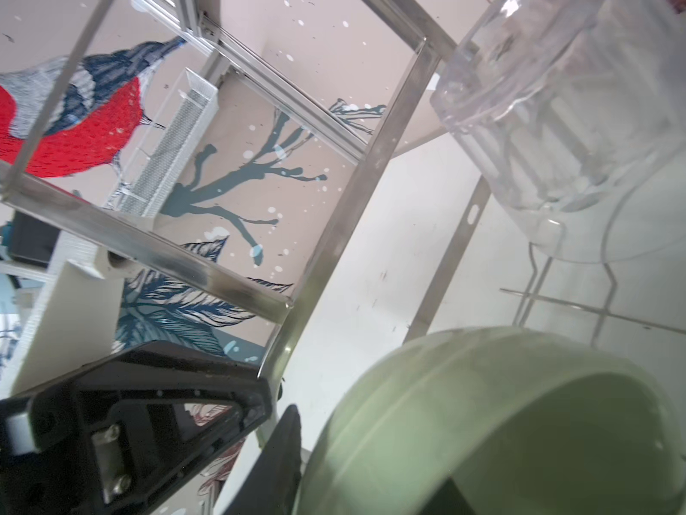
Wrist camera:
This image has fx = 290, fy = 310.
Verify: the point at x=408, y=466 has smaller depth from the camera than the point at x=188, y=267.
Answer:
yes
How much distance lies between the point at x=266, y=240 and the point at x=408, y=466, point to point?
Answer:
roughly 0.60 meters
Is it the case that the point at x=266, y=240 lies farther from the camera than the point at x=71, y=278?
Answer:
yes
